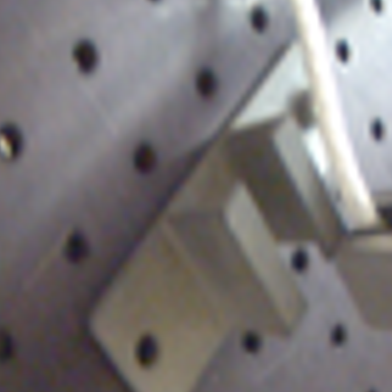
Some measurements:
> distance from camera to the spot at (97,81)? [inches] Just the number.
5.5
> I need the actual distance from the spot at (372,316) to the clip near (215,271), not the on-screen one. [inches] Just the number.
1.5
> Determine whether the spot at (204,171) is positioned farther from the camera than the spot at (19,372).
yes
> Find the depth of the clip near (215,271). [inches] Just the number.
5.5
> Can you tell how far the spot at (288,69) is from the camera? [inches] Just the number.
6.5
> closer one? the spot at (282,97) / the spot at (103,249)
spot at (103,249)
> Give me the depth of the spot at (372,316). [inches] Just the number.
5.2
